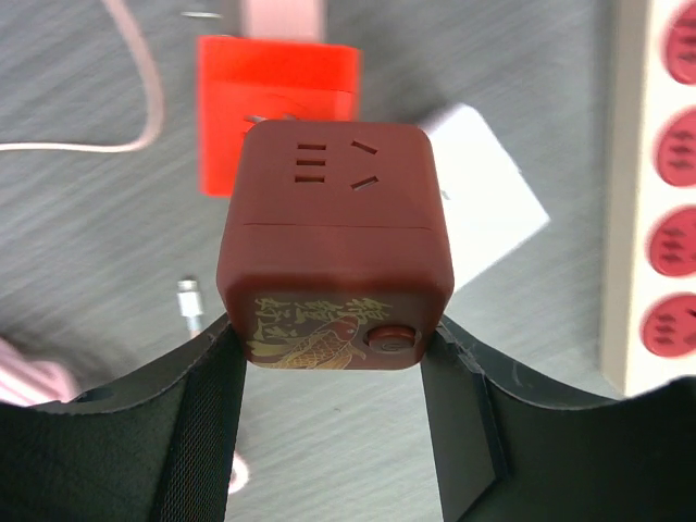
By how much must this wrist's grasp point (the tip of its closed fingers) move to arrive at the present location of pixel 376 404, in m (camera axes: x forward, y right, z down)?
(0.116, 0.021, 0.069)

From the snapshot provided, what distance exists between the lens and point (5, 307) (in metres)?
0.245

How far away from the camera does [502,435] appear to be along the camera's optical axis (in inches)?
2.82

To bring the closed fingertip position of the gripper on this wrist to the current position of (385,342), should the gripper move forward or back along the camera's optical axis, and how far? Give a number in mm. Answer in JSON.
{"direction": "back", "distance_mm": 35}

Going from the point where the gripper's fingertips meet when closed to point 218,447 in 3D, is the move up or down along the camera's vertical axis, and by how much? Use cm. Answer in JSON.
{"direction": "down", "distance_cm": 2.5}

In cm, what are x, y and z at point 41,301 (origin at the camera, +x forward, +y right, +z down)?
(24.4, -17.7, 2.2)

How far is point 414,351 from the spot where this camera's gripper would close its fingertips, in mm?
36

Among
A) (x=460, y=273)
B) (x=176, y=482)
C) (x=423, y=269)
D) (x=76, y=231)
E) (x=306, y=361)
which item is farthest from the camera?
(x=76, y=231)

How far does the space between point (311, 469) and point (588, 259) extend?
0.704 ft

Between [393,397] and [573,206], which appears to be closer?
[573,206]

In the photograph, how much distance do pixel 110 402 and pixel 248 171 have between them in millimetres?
69

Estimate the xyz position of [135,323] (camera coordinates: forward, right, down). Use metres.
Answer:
(0.248, -0.125, 0.035)

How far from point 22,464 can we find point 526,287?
24.2cm

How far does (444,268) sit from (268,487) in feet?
0.807

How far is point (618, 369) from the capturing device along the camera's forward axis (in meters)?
0.240

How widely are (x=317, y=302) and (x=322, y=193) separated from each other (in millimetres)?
29

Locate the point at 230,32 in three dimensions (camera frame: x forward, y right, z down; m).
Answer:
(0.204, -0.057, -0.111)

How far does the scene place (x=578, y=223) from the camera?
0.233 meters

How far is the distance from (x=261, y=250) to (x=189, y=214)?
0.476ft

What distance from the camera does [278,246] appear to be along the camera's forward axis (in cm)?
10.3

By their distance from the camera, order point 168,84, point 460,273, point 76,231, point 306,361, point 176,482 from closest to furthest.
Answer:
point 176,482
point 306,361
point 460,273
point 168,84
point 76,231

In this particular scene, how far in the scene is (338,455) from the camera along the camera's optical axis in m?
0.276

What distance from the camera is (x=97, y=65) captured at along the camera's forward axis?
0.682 feet

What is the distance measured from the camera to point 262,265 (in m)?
0.100

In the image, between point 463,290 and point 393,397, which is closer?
point 463,290

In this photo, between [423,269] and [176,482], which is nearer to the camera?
[176,482]

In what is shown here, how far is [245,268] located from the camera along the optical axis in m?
0.100
